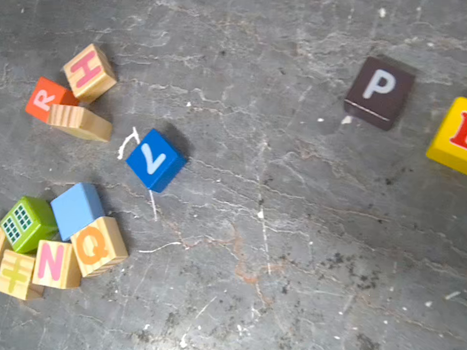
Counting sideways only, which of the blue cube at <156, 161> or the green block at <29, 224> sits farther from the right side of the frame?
The green block.

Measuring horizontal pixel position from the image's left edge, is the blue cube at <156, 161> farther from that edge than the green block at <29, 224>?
Yes.

